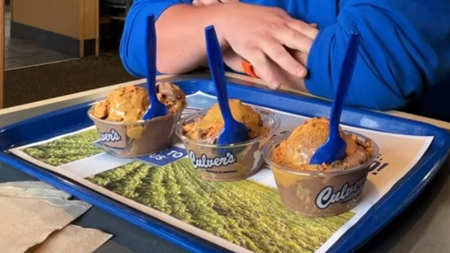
Measure the blue plastic spoon located at column 336, row 109 for me, longest side. Use cm. Return JSON.
Answer:
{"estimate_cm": 13.2}
Looking at the picture, what's the actual width of the paper cup of frozen custard located at column 319, row 184 (cm)? Return JSON.
Answer:
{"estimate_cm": 8.6}
How far is the paper cup of frozen custard located at column 319, row 184 from me, looking through this camera (cm)? Return JSON.
Answer:
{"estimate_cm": 85.3}
